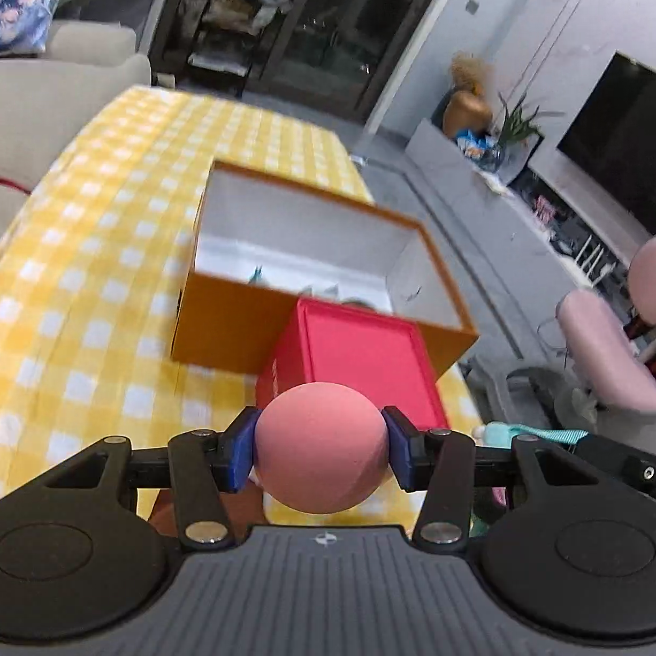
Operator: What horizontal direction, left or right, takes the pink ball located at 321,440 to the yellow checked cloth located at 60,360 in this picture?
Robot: left
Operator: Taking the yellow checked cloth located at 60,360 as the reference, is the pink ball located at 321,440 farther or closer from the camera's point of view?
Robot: closer
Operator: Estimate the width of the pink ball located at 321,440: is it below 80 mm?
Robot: yes
